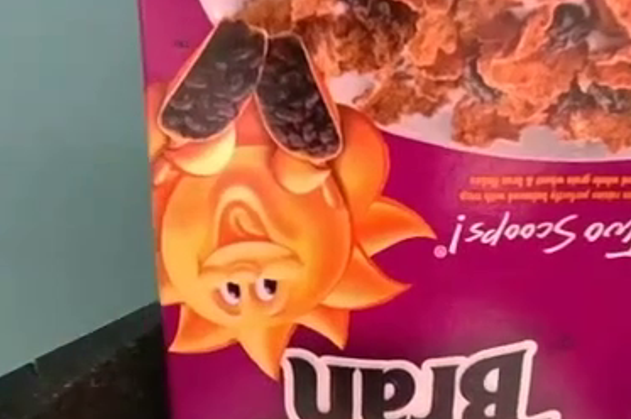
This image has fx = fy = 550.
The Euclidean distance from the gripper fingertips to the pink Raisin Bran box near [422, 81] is 5.7cm.
